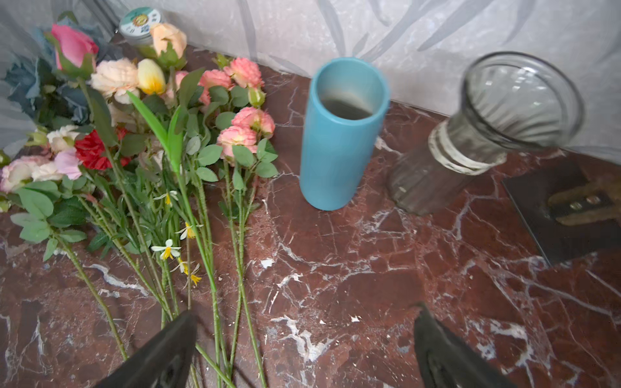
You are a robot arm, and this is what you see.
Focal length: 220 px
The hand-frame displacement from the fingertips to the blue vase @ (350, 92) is 4.7 cm to the right, 7.6 cm up and 18.4 cm forward.
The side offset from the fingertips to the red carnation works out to 29.7 cm to the left.
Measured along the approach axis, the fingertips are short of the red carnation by 23.1 cm.
